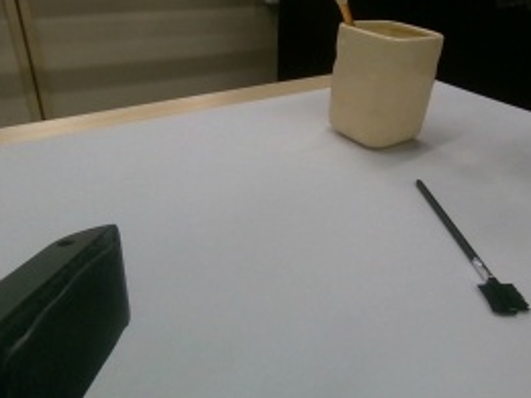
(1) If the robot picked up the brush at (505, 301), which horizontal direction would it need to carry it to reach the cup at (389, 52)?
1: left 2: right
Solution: 1
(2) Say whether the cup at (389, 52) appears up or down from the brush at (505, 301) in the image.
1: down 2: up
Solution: 2
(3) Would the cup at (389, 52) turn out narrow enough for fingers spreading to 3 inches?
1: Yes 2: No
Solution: 2
